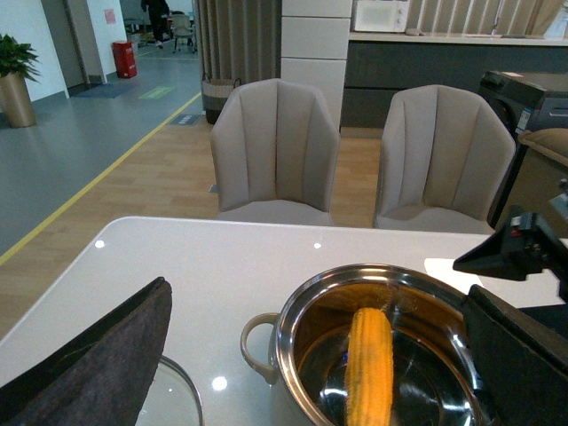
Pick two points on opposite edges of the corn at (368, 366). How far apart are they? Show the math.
Actual span ≈ 4.4 cm
Edge pixels: (347, 366), (393, 366)
Span in the image = 393 - 347 = 46 px
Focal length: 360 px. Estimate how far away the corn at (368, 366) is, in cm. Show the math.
Depth = focal length × actual span / span in the image = 360 × 4.4 / 46 = 34.4 cm
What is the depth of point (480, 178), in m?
1.355
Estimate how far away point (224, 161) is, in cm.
135.1
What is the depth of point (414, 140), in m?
1.347
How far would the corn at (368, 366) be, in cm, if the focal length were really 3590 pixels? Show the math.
Depth = focal length × actual span / span in the image = 3590 × 4.4 / 46 = 343.4 cm
